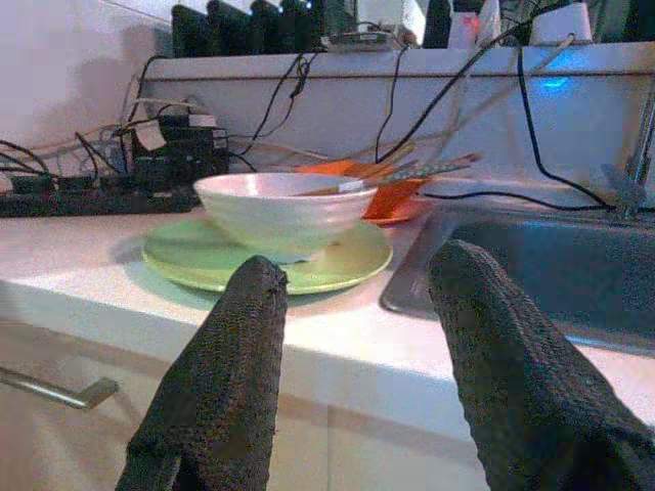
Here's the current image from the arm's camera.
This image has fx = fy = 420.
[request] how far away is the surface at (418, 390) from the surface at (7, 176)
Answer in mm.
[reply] 704mm
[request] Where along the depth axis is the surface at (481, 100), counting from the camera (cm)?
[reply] 64.8cm
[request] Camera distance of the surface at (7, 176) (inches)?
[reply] 25.1in
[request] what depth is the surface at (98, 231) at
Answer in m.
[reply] 0.507m
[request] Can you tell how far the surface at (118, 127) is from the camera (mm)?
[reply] 848mm
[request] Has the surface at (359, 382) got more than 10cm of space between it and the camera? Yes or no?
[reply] Yes
